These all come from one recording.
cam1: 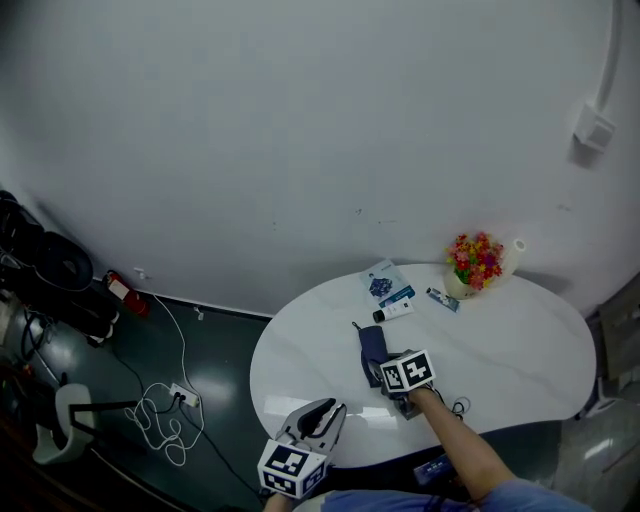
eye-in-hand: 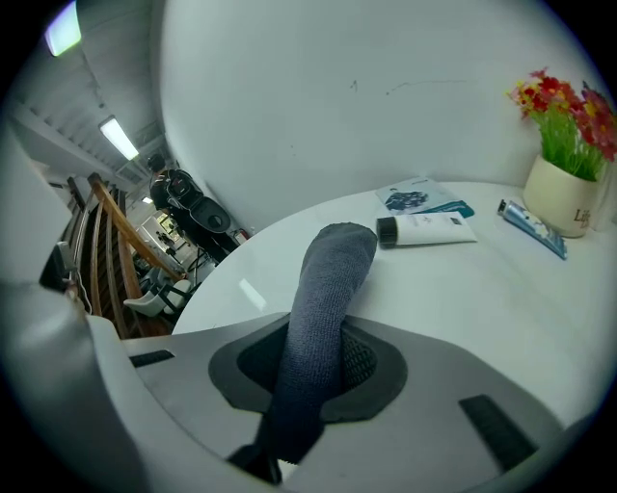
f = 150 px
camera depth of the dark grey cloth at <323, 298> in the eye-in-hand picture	8.2 centimeters
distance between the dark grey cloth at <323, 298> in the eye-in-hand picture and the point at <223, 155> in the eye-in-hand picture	97.1 centimeters
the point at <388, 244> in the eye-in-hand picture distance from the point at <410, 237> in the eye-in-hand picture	2.5 centimeters
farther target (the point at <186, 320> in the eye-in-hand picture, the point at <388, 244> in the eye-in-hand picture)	The point at <186, 320> in the eye-in-hand picture
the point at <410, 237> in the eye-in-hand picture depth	14.3 centimeters
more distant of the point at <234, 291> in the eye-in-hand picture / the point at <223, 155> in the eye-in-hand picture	The point at <223, 155> in the eye-in-hand picture
